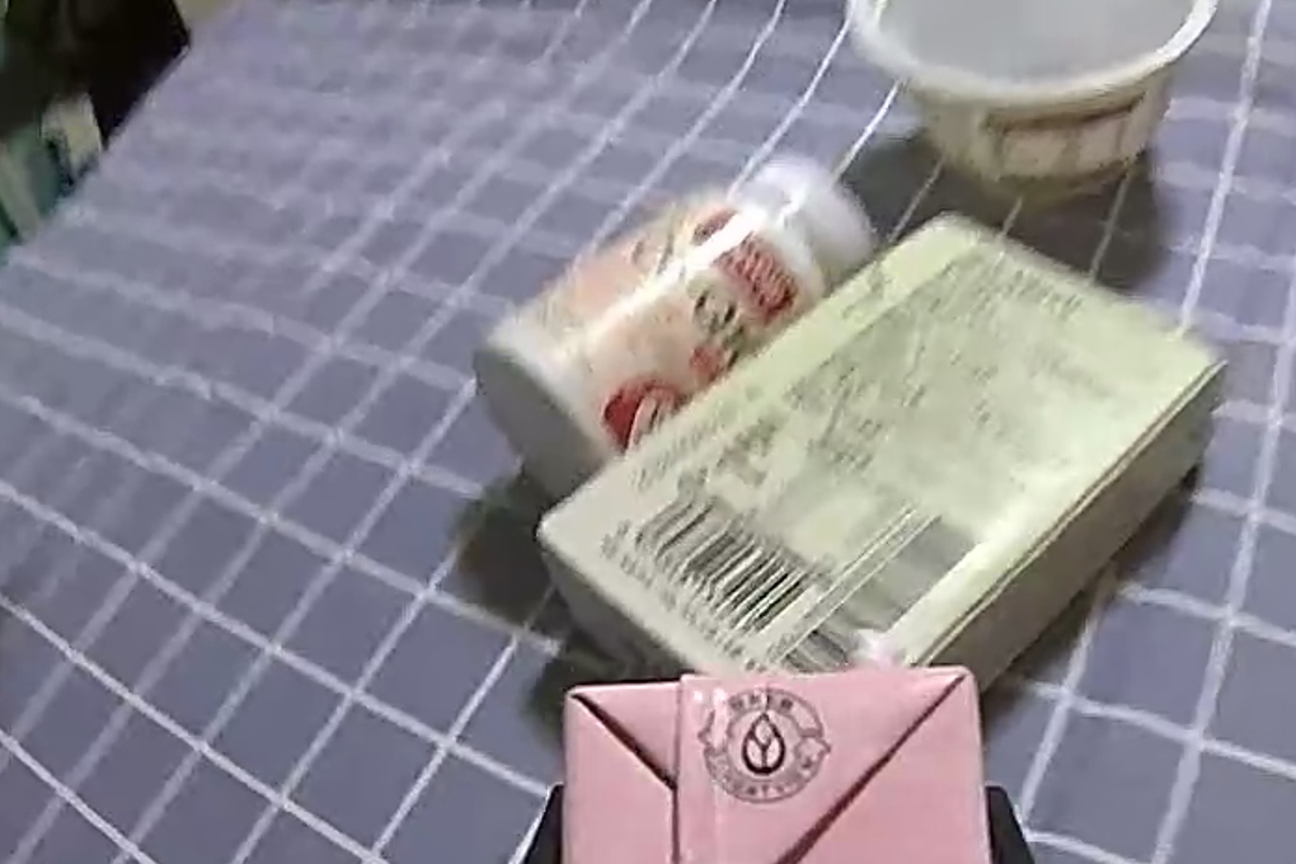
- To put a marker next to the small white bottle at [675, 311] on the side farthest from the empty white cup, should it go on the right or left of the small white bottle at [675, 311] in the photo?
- left
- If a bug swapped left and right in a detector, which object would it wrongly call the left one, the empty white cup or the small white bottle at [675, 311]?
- the empty white cup
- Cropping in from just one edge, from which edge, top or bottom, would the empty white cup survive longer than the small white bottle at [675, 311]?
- bottom
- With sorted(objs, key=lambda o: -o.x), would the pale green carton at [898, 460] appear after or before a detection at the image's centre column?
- before
